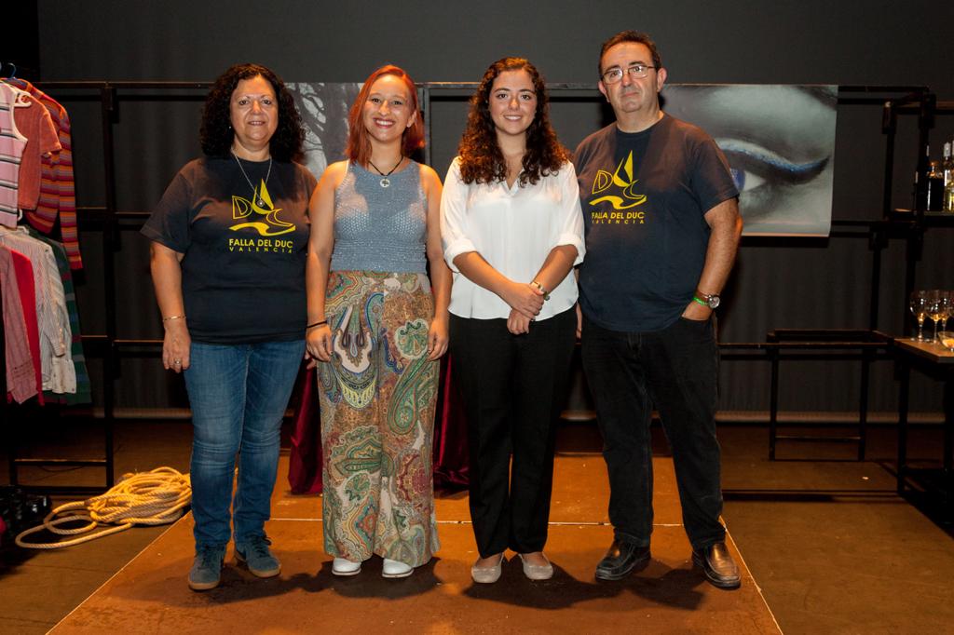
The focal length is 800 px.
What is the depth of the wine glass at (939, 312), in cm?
364.6
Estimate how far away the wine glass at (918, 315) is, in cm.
369.7
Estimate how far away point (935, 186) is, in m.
3.830
